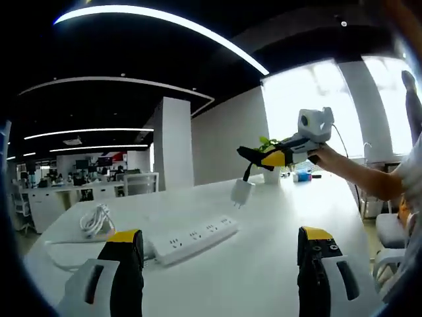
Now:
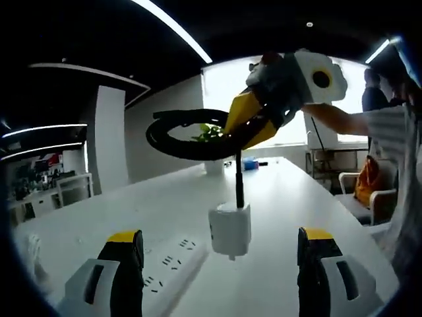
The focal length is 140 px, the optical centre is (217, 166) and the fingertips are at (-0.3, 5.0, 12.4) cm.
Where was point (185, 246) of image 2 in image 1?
[224, 222]
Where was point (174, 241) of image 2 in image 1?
[217, 219]
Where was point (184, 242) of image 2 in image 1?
[225, 220]
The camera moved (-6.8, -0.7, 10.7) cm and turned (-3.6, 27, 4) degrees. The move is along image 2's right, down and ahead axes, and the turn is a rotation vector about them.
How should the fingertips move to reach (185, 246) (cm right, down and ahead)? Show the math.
Same point in image 1: (224, 222)
Lens distortion: too large to triangulate
Estimated depth ~ 17.8 cm
Right of the camera ~ -4.6 cm
Down from the camera ~ 11.6 cm
Offset = (right, down, depth) - fingertips = (-4.6, 11.6, 17.8) - (-0.3, 5.0, 12.4) = (-4.3, 6.6, 5.4) cm
Between the fingers? no
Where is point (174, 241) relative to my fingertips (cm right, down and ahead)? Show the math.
Same point in image 1: (217, 219)
Lens distortion: too large to triangulate
Estimated depth ~ 18.7 cm
Right of the camera ~ -6.6 cm
Down from the camera ~ 11.5 cm
Offset = (right, down, depth) - fingertips = (-6.6, 11.5, 18.7) - (-0.3, 5.0, 12.4) = (-6.3, 6.5, 6.3) cm
Between the fingers? no
